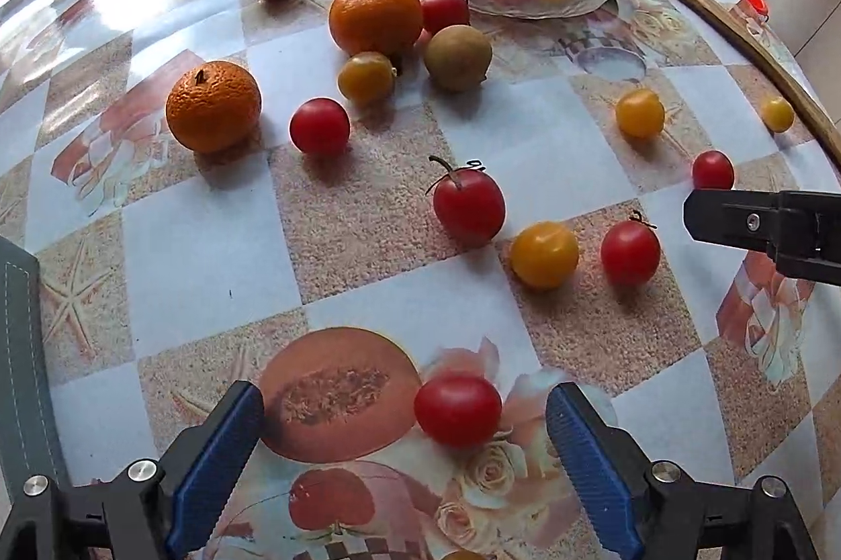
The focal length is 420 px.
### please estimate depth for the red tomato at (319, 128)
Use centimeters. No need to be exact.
13

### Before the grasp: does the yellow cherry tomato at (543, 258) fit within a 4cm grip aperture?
Yes.

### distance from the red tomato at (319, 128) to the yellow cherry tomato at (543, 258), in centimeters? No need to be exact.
8

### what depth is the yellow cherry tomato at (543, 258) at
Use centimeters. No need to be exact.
12

